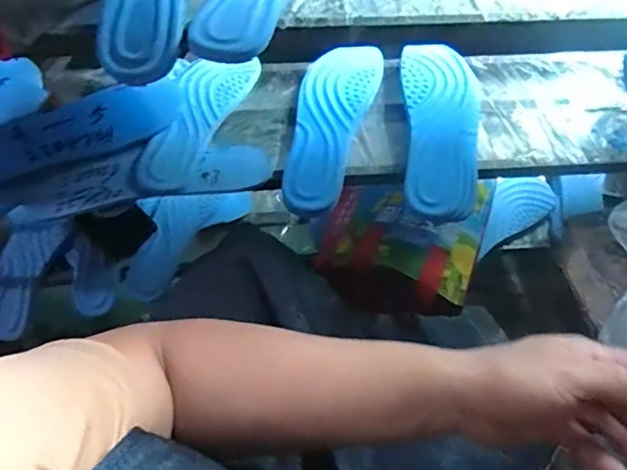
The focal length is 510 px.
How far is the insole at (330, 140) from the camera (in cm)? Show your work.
Endpoints: (355, 46), (292, 213)
Physical size: about 21.7 cm
Apparent size = sqrt((355 - 292)^2 + (213 - 46)^2) = 178 px
Depth = focal length * physical size / apparent size = 510 * 21.7 / 178 = 62.2 cm
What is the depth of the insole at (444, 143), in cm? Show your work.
Endpoints: (438, 44), (445, 221)
Physical size: about 21.1 cm
Apparent size = sqrt((445 - 438)^2 + (221 - 44)^2) = 177 px
Depth = focal length * physical size / apparent size = 510 * 21.1 / 177 = 60.8 cm
